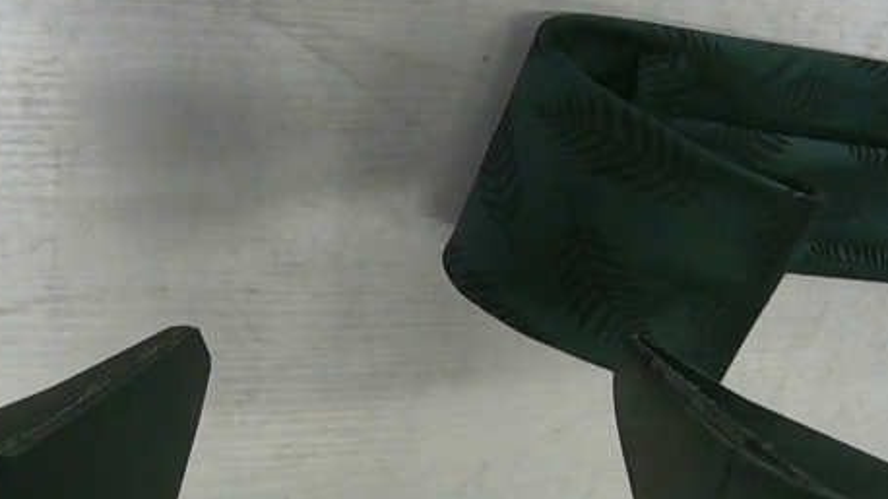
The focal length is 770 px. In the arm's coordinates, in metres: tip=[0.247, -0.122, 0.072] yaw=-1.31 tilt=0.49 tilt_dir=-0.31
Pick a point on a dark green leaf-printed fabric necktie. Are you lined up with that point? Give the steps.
Dark green leaf-printed fabric necktie: pixel (671, 167)
Where the gripper would land: (353, 226)
Gap right in the image ≈ 0.059 m
Gap up in the image ≈ 0.030 m
Image right, in the arm's axes = (cos(yaw), sin(yaw)) = (cos(-1.31), sin(-1.31)) = (0.258, -0.966)
Image up, in the arm's axes = (-sin(yaw), cos(yaw)) = (0.966, 0.258)
Move = gap right · image right + gap up · image up = 0.059 · (0.258, -0.966) + 0.030 · (0.966, 0.258) = (0.044, -0.049) m
New position = tip + move = (0.247, -0.122) + (0.044, -0.049) = (0.291, -0.171) m
Length of the move = √(0.044² + (-0.049)²) = 0.066 m
Lined up (within 0.02 m)? 0.066 ≥ 0.02, so no
